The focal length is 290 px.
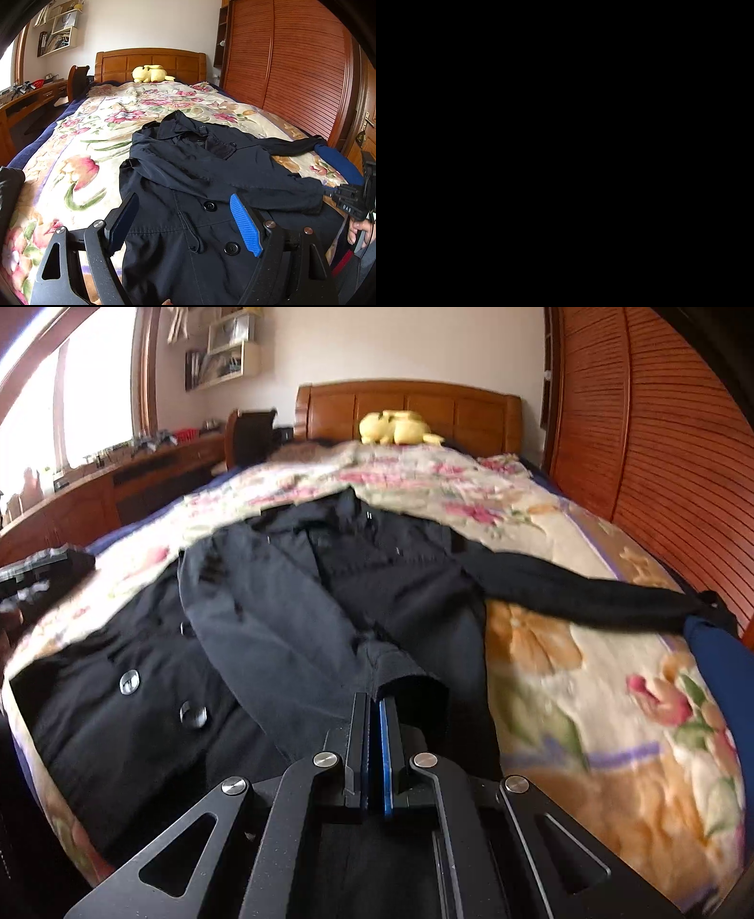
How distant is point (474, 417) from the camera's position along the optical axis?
4.734 ft

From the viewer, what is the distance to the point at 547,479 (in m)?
1.17

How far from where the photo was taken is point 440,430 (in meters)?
1.52

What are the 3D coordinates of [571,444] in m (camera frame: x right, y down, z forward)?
(0.837, -0.747, 0.938)

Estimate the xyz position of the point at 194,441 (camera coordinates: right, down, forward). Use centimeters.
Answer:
(-108.2, -104.5, 132.1)

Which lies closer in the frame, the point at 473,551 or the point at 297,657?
the point at 297,657

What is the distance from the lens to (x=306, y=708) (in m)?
0.17

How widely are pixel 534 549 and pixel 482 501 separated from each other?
12.35 inches

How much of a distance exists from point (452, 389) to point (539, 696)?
186.6cm

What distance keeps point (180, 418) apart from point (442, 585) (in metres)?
2.27

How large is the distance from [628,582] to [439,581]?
0.36 metres

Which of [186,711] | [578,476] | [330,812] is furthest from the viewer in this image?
[578,476]

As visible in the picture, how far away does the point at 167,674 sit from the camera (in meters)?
0.20

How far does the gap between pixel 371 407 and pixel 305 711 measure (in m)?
1.90

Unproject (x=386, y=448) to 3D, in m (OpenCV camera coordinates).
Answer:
(0.048, -0.857, 1.392)

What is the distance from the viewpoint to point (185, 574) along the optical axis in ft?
1.02

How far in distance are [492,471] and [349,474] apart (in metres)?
0.60

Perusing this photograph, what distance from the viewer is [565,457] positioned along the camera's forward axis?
99.7cm

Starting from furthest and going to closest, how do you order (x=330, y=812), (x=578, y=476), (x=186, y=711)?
(x=578, y=476)
(x=186, y=711)
(x=330, y=812)

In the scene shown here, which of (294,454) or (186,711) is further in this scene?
(294,454)

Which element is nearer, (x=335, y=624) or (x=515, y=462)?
(x=335, y=624)

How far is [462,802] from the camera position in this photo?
0.186 feet

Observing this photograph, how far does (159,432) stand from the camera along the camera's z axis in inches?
50.21
